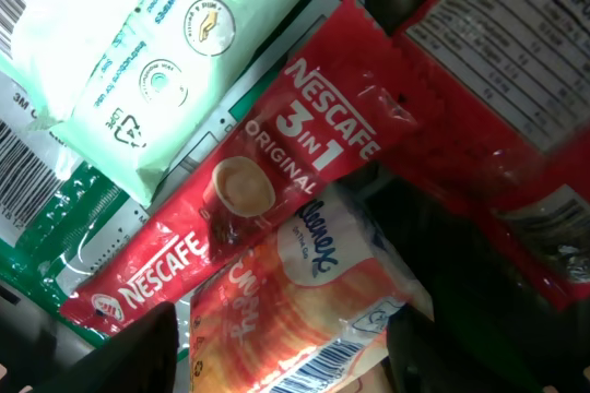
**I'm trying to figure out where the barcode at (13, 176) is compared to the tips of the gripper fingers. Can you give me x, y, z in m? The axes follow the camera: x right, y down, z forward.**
(-0.096, -0.041, 0.033)

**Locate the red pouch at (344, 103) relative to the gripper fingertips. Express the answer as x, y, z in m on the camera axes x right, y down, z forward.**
(0.016, -0.056, -0.012)

